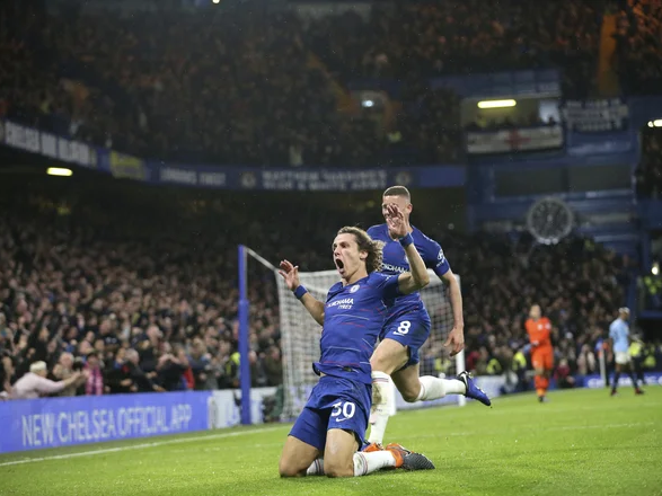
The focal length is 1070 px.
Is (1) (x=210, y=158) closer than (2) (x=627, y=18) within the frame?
Yes

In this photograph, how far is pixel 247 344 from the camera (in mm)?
20724

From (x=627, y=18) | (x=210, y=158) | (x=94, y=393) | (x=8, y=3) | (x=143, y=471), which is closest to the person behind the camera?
(x=143, y=471)

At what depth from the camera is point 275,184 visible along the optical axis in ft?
116

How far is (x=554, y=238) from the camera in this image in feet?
132

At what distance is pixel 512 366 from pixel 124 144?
43.5ft

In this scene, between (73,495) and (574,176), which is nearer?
(73,495)

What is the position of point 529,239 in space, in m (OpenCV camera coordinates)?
(7.50, -0.32, 40.38)

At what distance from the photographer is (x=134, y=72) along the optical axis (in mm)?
33483

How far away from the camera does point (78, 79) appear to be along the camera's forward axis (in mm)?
31702

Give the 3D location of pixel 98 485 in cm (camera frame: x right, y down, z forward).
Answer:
(-194, 198, 895)

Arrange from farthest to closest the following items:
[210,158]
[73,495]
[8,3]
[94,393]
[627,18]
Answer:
[627,18] > [210,158] > [8,3] > [94,393] > [73,495]

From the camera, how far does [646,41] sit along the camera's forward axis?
41.5 meters

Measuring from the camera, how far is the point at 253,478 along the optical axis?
28.1 feet

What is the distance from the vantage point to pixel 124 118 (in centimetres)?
3151

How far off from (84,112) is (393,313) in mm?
20847

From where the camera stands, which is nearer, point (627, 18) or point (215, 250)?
point (215, 250)

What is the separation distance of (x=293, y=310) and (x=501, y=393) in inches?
428

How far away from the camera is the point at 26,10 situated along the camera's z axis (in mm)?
29165

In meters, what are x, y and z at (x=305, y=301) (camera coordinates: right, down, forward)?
(-0.21, 0.43, 8.59)

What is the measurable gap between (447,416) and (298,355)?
485 cm

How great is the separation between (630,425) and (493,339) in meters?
19.9

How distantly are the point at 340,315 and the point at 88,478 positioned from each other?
10.9 feet
